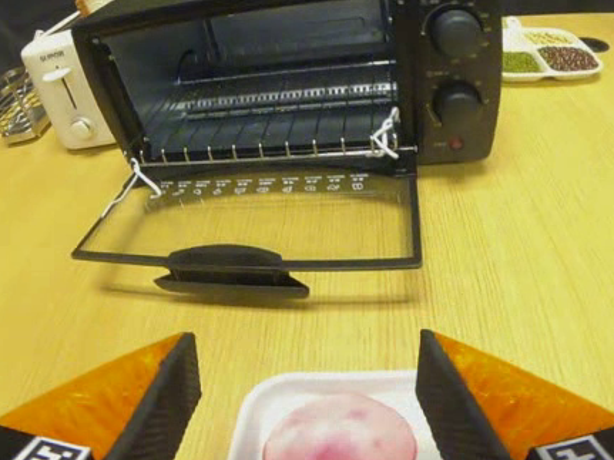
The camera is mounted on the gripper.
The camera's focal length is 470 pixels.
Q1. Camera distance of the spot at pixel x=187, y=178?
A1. Approx. 42.0 centimeters

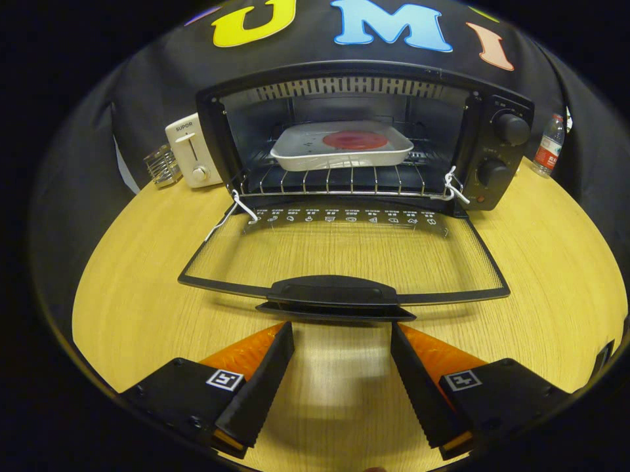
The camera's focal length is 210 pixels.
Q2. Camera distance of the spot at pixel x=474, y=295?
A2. Approx. 10.8 centimeters

